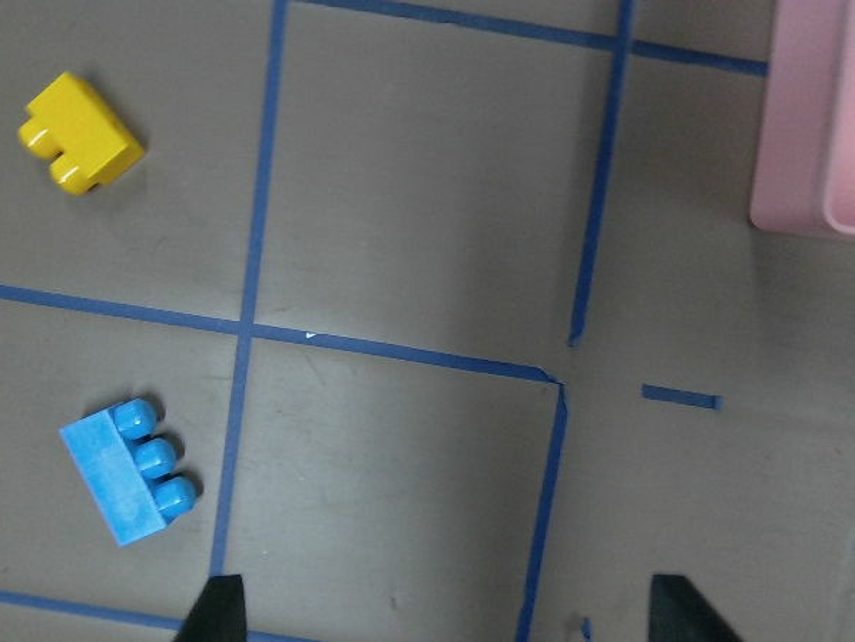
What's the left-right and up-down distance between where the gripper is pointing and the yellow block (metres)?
0.227 m left and 0.173 m up.
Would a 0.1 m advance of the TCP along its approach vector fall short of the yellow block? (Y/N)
Y
